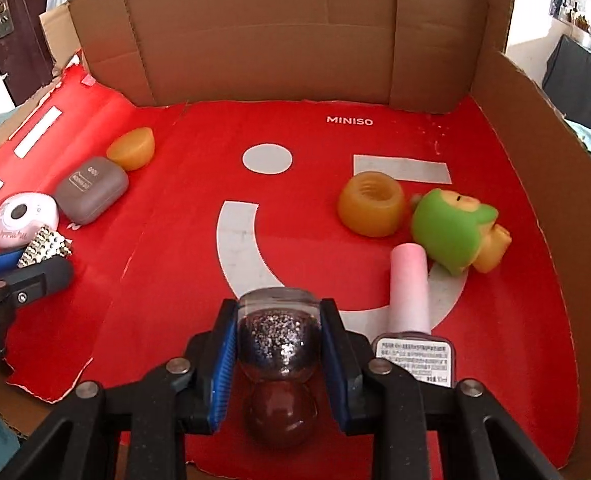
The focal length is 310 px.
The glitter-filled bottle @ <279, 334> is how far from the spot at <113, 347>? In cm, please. Roughly 8.4 centimeters
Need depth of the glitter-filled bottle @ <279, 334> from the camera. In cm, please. Roughly 9.9 centimeters
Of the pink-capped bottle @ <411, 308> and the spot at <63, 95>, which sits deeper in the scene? The spot at <63, 95>
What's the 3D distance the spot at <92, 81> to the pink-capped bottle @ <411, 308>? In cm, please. Roughly 32.0 centimeters
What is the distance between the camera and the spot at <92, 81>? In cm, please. Roughly 22.5 centimeters
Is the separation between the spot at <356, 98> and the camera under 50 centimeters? Yes
